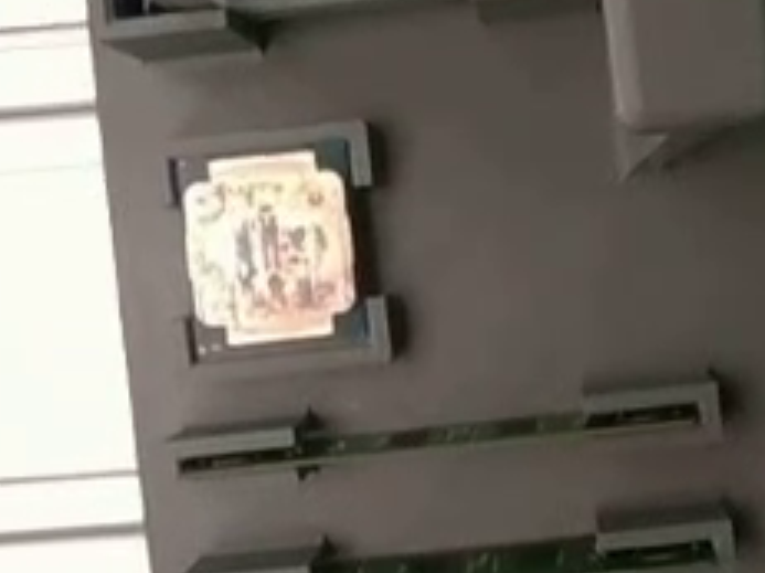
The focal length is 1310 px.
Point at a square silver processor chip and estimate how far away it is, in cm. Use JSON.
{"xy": [269, 233], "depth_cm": 34.6}
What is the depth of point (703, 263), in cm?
35.9
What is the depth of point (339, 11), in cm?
35.0
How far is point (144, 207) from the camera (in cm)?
35.9
